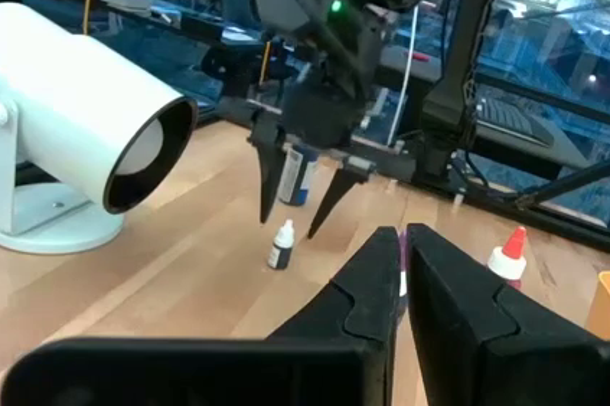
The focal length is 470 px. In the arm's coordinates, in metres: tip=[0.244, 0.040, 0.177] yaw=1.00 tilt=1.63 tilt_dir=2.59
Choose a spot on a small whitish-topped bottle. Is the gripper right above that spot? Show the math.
Small whitish-topped bottle: pixel (280, 248)
Going straight down, the gripper lands: below the picture
Offset right in the picture ~ -0.034 m
Offset up in the picture ~ 0.291 m
Picture right, in the arm's axes = (cos(yaw), sin(yaw)) = (cos(1.00), sin(1.00)) = (0.540, 0.841)
Picture up, in the arm's axes = (-sin(yaw), cos(yaw)) = (-0.841, 0.540)
Move = offset right * picture right + offset up * picture up = -0.034 * (0.540, 0.841) + 0.291 * (-0.841, 0.540) = (-0.263, 0.129) m
New position = tip + move = (0.244, 0.040) + (-0.263, 0.129) = (-0.019, 0.169) m
Distance to move = sqrt((-0.263)**2 + 0.129**2) = 0.293 m
Lined up (within 0.02 m)? 0.293 >= 0.02, so no
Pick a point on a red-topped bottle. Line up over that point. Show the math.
Red-topped bottle: pixel (509, 254)
Going straight down, the gripper lands: below the picture
Offset right in the picture ~ 0.142 m
Offset up in the picture ~ 0.235 m
Picture right, in the arm's axes = (cos(yaw), sin(yaw)) = (cos(1.00), sin(1.00)) = (0.540, 0.841)
Picture up, in the arm's axes = (-sin(yaw), cos(yaw)) = (-0.841, 0.540)
Move = offset right * picture right + offset up * picture up = 0.142 * (0.540, 0.841) + 0.235 * (-0.841, 0.540) = (-0.121, 0.246) m
New position = tip + move = (0.244, 0.040) + (-0.121, 0.246) = (0.123, 0.286) m
Distance to move = sqrt((-0.121)**2 + 0.246**2) = 0.274 m
Lined up before moving (within 0.02 m)? 0.274 >= 0.02, so no
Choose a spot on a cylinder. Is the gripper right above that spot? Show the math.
Cylinder: pixel (58, 113)
Going straight down, the gripper lands: below the picture
Offset right in the picture ~ -0.203 m
Offset up in the picture ~ 0.212 m
Picture right, in the arm's axes = (cos(yaw), sin(yaw)) = (cos(1.00), sin(1.00)) = (0.540, 0.841)
Picture up, in the arm's axes = (-sin(yaw), cos(yaw)) = (-0.841, 0.540)
Move = offset right * picture right + offset up * picture up = -0.203 * (0.540, 0.841) + 0.212 * (-0.841, 0.540) = (-0.288, -0.056) m
New position = tip + move = (0.244, 0.040) + (-0.288, -0.056) = (-0.044, -0.016) m
Distance to move = sqrt((-0.288)**2 + (-0.056)**2) = 0.293 m
Lined up (within 0.02 m)? 0.293 >= 0.02, so no
